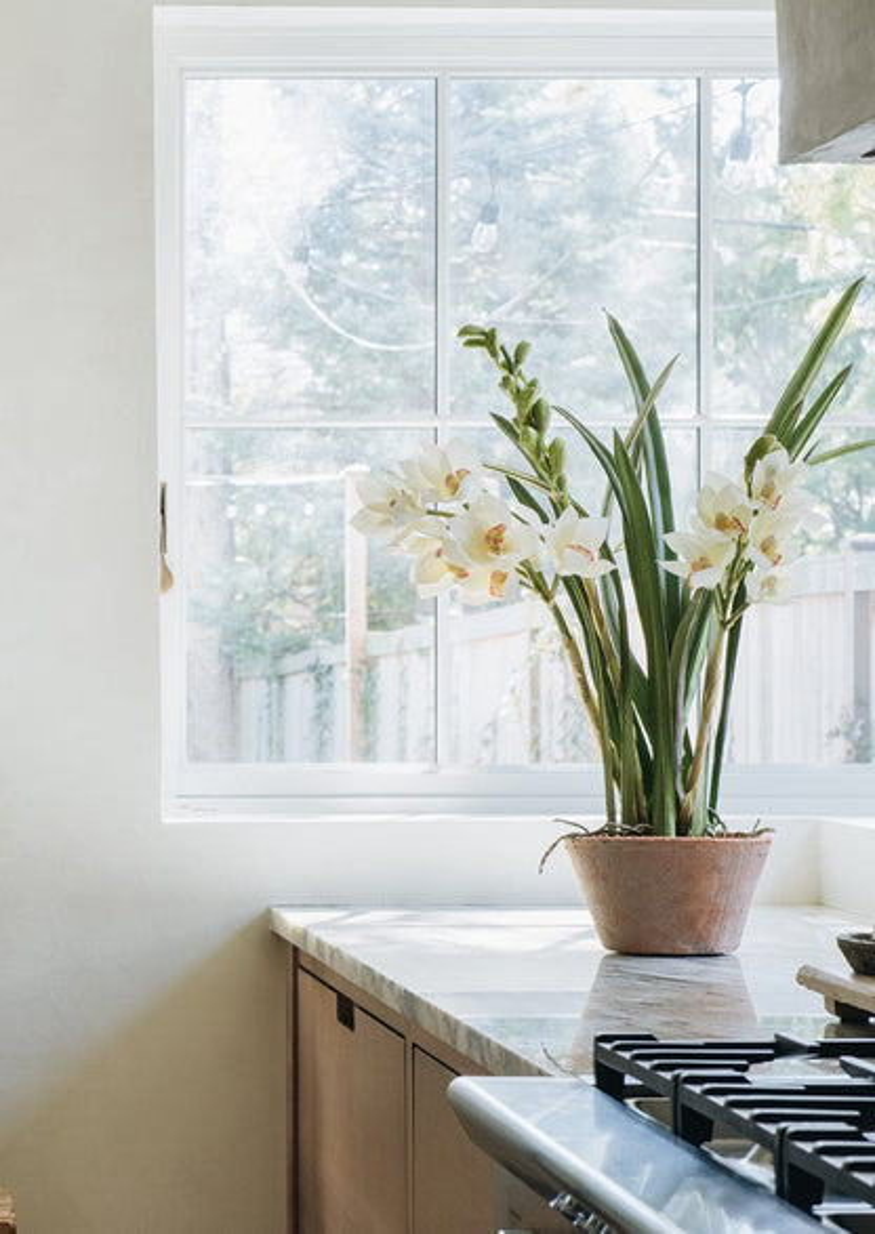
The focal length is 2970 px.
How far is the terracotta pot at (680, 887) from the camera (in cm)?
305.6
